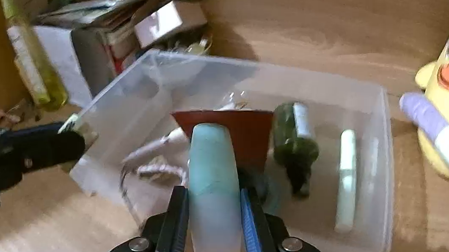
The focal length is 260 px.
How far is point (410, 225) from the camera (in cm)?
17.1
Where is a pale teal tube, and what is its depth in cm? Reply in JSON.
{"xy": [215, 219], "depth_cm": 11.1}
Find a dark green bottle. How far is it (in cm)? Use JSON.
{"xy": [295, 146], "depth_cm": 20.9}
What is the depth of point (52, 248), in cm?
20.3
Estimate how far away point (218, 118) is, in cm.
16.1
